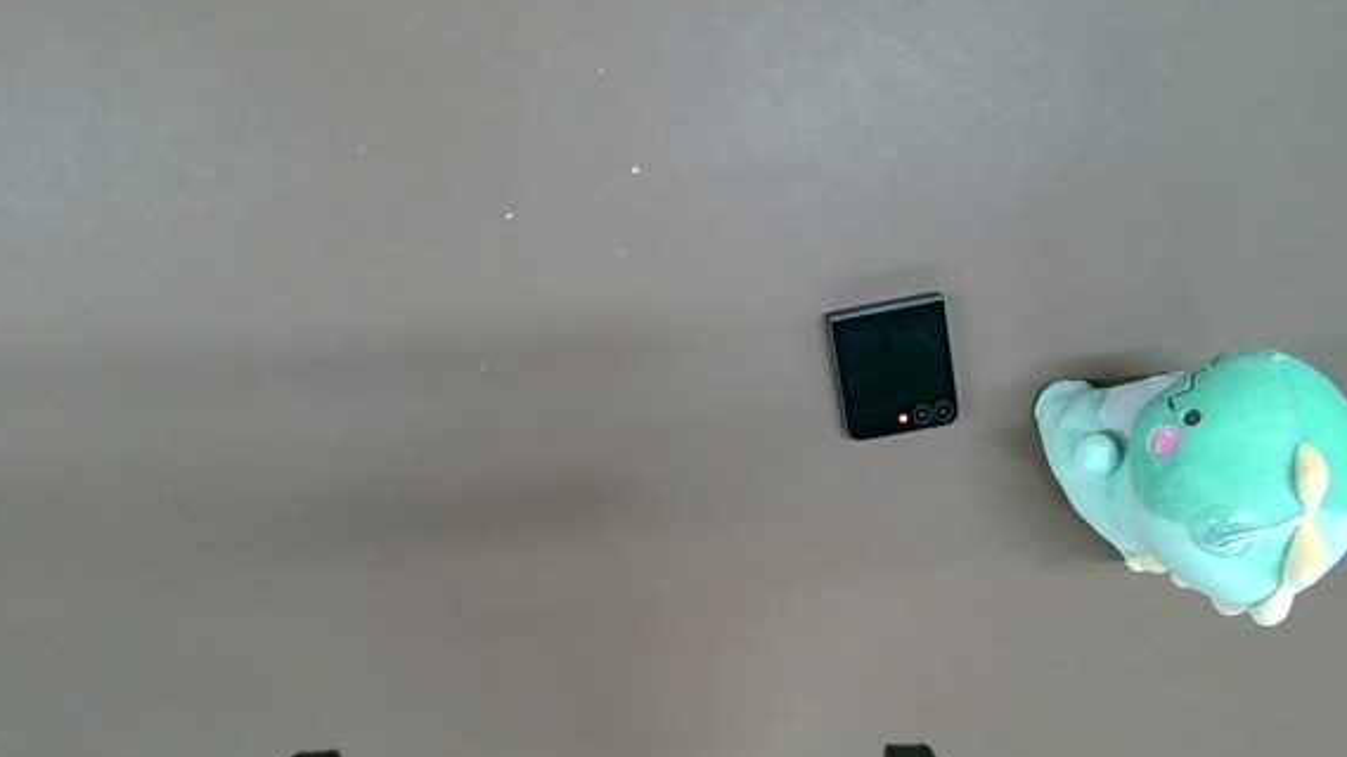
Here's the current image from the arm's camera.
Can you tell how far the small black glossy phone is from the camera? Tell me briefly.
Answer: Roughly 57.5 cm.
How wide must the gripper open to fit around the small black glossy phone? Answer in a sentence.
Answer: It measures about 7.1 cm.
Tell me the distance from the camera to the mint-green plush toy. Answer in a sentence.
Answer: The camera is 41.8 cm from the mint-green plush toy.
